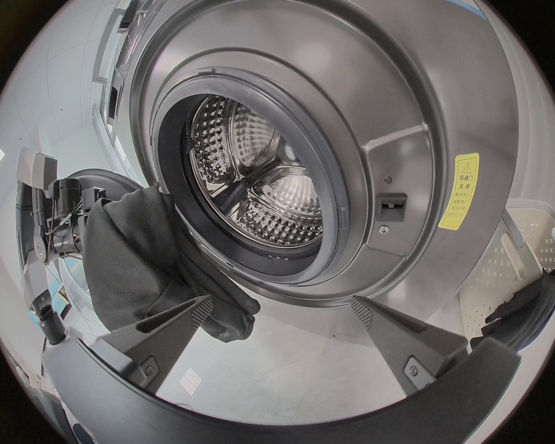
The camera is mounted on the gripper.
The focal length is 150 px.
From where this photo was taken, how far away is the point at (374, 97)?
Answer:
5.8 cm
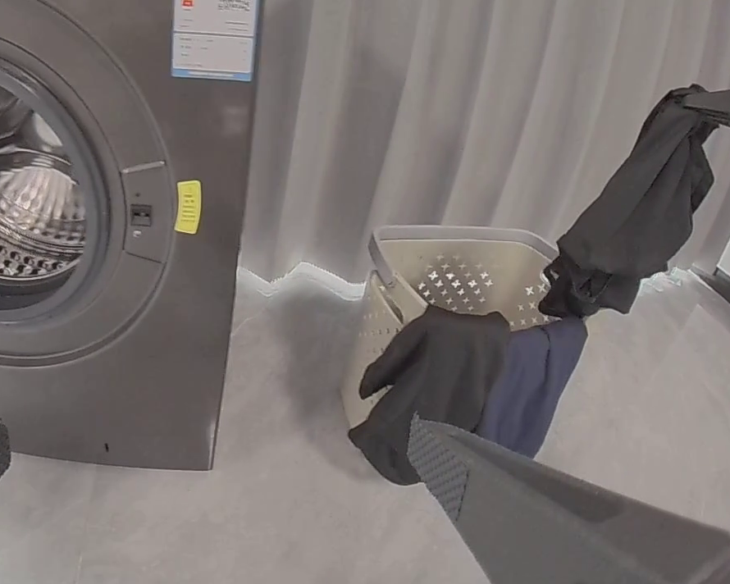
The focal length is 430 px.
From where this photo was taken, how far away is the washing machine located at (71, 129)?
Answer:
27.8 cm
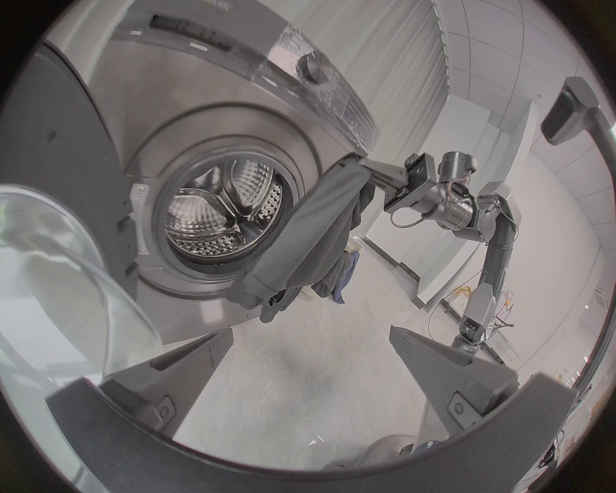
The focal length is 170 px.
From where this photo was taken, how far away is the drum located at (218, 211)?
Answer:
56.6 cm
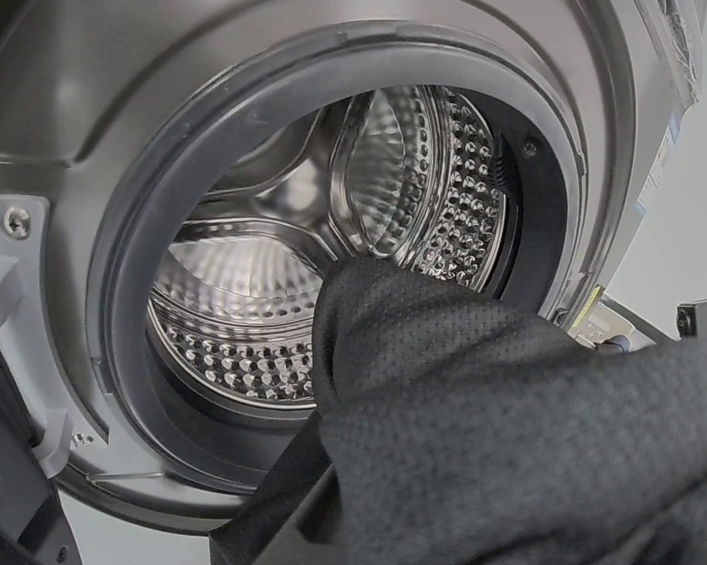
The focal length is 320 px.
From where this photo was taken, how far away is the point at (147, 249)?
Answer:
9.5 cm
